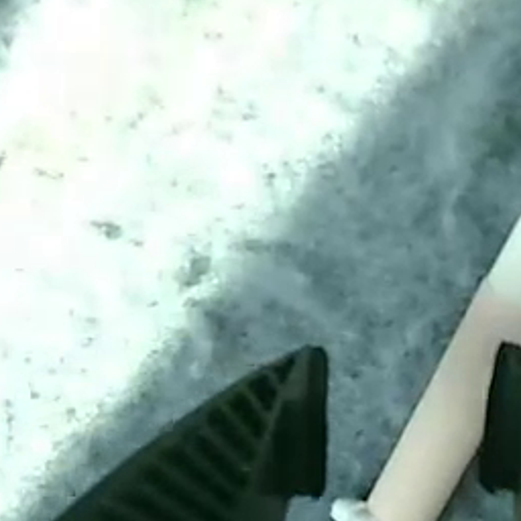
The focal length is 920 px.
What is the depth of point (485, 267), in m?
0.147
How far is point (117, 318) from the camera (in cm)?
15.7
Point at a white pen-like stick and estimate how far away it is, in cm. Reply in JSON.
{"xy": [519, 294], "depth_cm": 13.9}
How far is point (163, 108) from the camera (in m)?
0.143
